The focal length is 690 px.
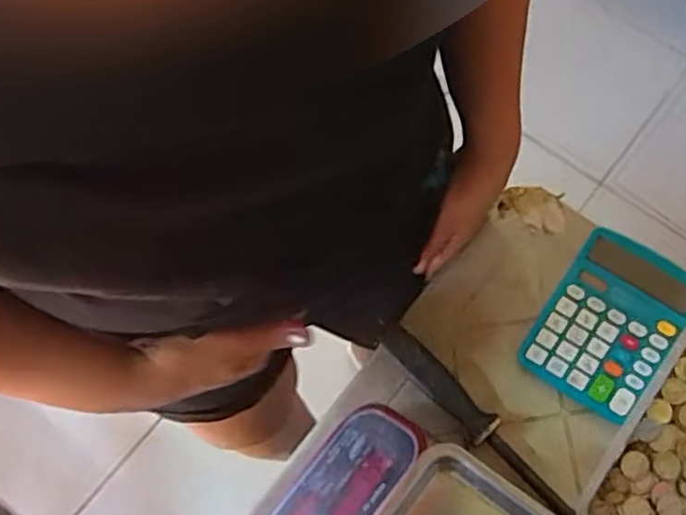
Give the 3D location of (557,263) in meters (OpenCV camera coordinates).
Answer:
(0.205, 0.005, 0.626)

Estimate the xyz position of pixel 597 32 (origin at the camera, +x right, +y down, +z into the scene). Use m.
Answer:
(0.623, -0.541, 1.630)

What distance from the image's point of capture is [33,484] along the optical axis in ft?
4.402

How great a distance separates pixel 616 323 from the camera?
1.858 feet

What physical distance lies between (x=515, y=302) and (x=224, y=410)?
316 millimetres

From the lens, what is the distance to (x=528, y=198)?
2.143ft

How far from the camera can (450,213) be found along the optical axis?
0.584m

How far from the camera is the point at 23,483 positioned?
4.387ft

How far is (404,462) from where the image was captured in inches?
20.35

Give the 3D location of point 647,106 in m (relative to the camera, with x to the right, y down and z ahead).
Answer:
(0.721, -0.357, 1.549)

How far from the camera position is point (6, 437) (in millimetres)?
1373

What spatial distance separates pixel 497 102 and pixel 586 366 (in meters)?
0.234

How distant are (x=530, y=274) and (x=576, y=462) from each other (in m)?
0.179

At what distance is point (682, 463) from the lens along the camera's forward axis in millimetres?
528

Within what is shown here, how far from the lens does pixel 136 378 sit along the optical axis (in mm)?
476

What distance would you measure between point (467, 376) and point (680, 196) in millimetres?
1166

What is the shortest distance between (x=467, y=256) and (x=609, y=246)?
5.25 inches
